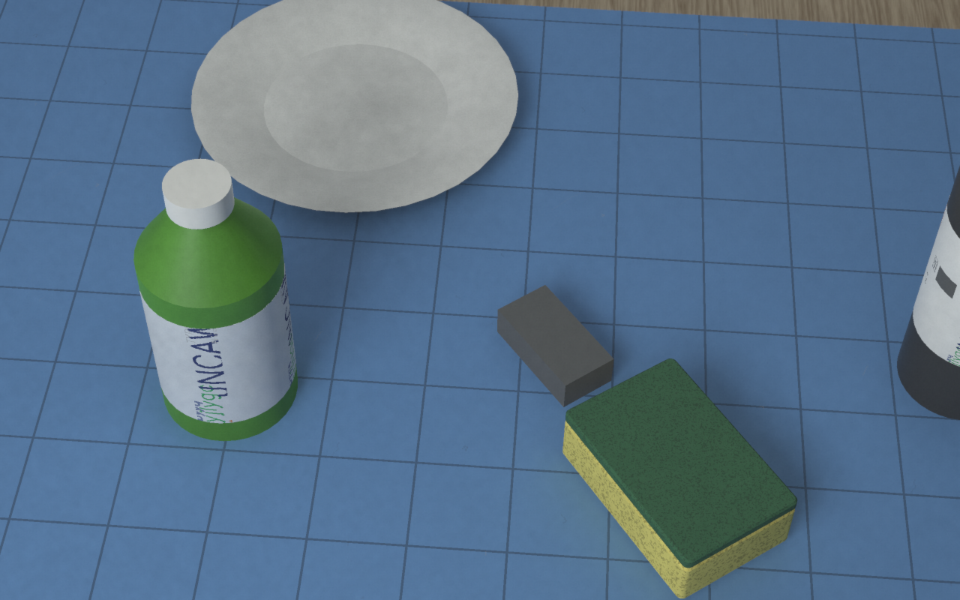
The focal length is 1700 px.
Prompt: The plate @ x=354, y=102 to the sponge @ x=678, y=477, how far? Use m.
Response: The actual distance between the plate @ x=354, y=102 and the sponge @ x=678, y=477 is close to 0.322 m.

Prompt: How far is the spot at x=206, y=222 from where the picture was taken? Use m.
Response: The spot at x=206, y=222 has a depth from the camera of 0.735 m.

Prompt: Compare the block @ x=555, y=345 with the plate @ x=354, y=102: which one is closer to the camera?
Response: Checking the block @ x=555, y=345 against the plate @ x=354, y=102, the one with less depth is the block.

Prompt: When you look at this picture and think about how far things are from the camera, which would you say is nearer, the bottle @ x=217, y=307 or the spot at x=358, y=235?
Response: In the comparison between the bottle @ x=217, y=307 and the spot at x=358, y=235, the closer to the camera is the bottle @ x=217, y=307.

